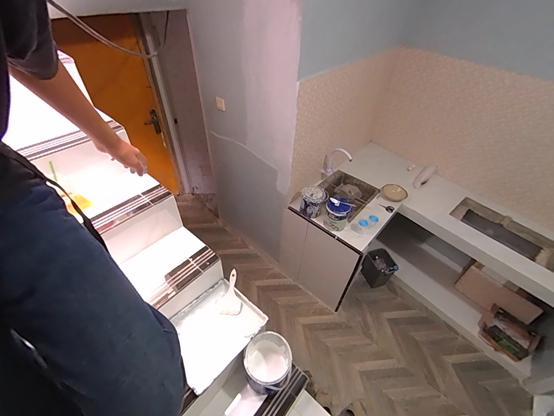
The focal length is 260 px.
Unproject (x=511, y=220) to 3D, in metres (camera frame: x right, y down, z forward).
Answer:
(1.926, 0.101, 2.109)

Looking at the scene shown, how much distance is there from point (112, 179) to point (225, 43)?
101.5 centimetres

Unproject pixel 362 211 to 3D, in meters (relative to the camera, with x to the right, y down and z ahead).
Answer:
(0.670, 0.025, 2.015)

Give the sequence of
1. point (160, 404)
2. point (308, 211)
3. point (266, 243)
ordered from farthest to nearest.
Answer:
point (266, 243) → point (308, 211) → point (160, 404)

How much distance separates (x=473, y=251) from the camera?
6.204ft

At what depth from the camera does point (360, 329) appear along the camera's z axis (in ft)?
7.263

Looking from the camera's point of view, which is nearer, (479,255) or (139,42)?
(479,255)

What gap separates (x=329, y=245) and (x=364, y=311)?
2.990ft

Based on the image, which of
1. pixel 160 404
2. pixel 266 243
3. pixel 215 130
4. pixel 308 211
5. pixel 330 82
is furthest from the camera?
pixel 266 243

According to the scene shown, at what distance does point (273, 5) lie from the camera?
1.188m

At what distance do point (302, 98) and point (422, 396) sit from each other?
2.240 metres

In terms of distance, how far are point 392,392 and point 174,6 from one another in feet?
9.805

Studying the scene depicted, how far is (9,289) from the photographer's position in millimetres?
335

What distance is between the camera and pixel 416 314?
7.825 ft

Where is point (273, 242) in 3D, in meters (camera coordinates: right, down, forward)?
(-0.038, 0.340, 2.528)

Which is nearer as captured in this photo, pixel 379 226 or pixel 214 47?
pixel 214 47

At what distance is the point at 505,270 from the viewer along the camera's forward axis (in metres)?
1.790

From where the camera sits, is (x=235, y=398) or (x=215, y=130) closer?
(x=235, y=398)

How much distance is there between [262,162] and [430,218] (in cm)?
139.3

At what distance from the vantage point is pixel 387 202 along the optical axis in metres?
2.047

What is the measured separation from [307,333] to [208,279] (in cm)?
134.8

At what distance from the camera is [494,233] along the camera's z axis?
2.232 meters

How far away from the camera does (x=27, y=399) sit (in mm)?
396
